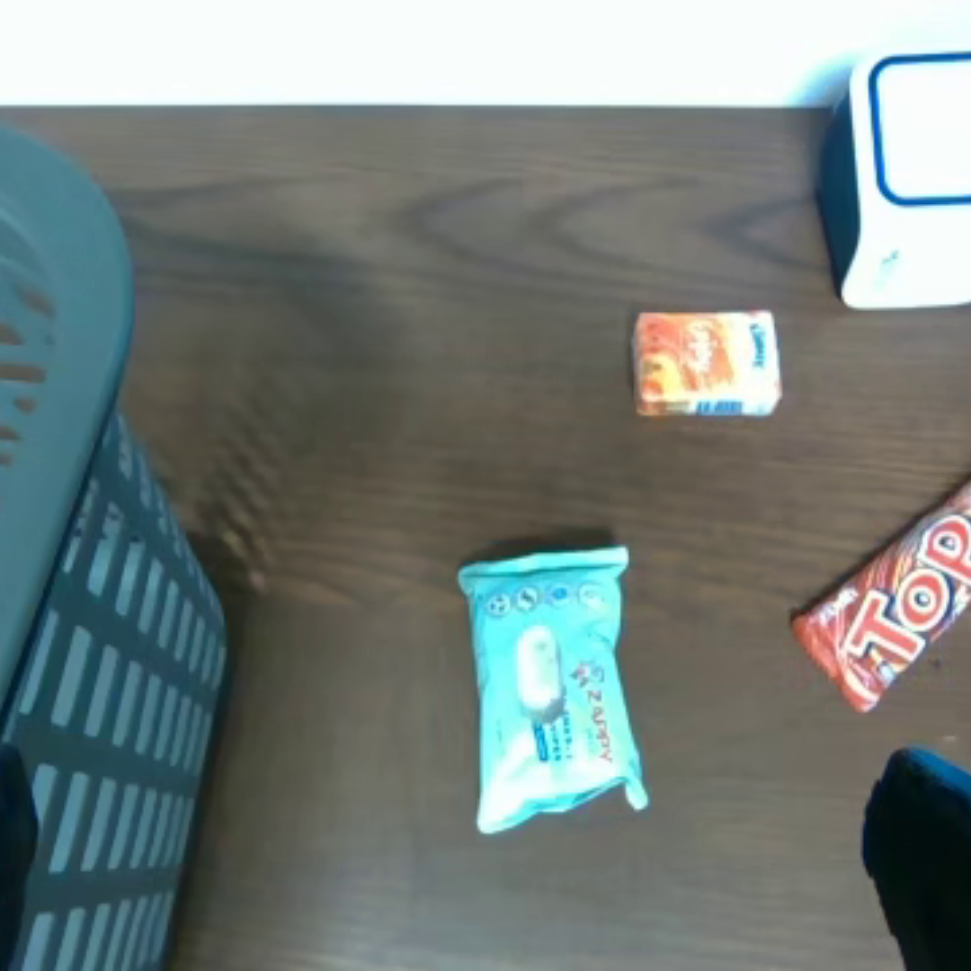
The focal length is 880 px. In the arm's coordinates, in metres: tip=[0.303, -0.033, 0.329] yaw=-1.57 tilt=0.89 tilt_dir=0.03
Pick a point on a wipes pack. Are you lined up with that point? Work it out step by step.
Wipes pack: pixel (559, 756)
Going straight down, the gripper lands at: (463, 872)
Error right in the picture ≈ 0.044 m
Error up in the picture ≈ 0.047 m
Picture right, in the arm's axes = (cos(yaw), sin(yaw)) = (cos(-1.57), sin(-1.57)) = (0.001, -1.000)
Picture up, in the arm's axes = (-sin(yaw), cos(yaw)) = (1.000, 0.001)
Move = error right * picture right + error up * picture up = 0.044 * (0.001, -1.000) + 0.047 * (1.000, 0.001) = (0.047, -0.044) m
Goal = tip + move = (0.303, -0.033) + (0.047, -0.044) = (0.350, -0.077) m
Length of the move = sqrt(0.047^2 + (-0.044)^2) = 0.064 m
Lined up (within 0.02 m)? 0.064 >= 0.02, so no
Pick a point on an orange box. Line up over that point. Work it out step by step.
Orange box: pixel (702, 351)
Going straight down, the gripper lands at: (463, 872)
Error right in the picture ≈ 0.131 m
Error up in the picture ≈ 0.260 m
Picture right, in the arm's axes = (cos(yaw), sin(yaw)) = (cos(-1.57), sin(-1.57)) = (0.001, -1.000)
Picture up, in the arm's axes = (-sin(yaw), cos(yaw)) = (1.000, 0.001)
Move = error right * picture right + error up * picture up = 0.131 * (0.001, -1.000) + 0.260 * (1.000, 0.001) = (0.260, -0.131) m
Goal = tip + move = (0.303, -0.033) + (0.260, -0.131) = (0.563, -0.164) m
Length of the move = sqrt(0.260^2 + (-0.131)^2) = 0.291 m
Lined up before the move (within 0.02 m)? 0.291 >= 0.02, so no
